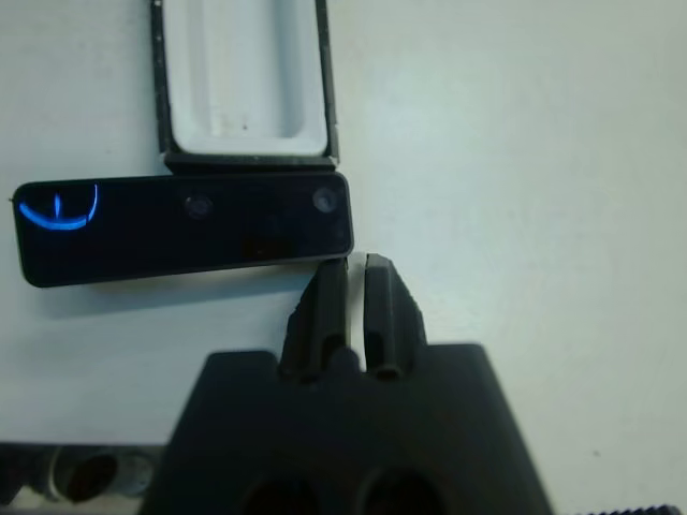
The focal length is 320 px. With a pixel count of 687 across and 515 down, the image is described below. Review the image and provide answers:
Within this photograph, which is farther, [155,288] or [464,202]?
[464,202]

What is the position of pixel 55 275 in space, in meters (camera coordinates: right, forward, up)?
(-0.072, 0.076, 0.000)

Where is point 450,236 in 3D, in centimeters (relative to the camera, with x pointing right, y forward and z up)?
(3.9, 13.0, 1.6)

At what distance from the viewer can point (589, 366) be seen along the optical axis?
0.150 m

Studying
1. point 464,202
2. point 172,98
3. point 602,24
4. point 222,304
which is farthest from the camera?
point 602,24

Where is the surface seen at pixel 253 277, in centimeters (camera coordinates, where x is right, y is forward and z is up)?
(-3.5, 11.0, -0.1)

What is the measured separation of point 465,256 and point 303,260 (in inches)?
2.80

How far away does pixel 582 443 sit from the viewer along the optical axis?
14.9 centimetres

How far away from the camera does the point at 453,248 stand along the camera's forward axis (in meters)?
0.131

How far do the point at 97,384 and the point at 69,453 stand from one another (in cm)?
2.2

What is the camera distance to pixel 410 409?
0.052 meters

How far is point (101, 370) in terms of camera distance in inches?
3.86

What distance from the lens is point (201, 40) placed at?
10.2 centimetres

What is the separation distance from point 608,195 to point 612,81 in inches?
2.32

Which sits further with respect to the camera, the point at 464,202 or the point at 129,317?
the point at 464,202

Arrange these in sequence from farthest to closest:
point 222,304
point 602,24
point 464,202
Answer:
point 602,24 → point 464,202 → point 222,304

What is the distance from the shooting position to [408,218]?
0.126 meters

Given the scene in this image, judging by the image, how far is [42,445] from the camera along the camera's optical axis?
9.3 centimetres

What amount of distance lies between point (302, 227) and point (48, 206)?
0.061m

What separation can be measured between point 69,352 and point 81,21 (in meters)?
0.104

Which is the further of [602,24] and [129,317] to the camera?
[602,24]

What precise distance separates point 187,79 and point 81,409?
0.338 feet

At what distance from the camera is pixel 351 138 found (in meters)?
0.119
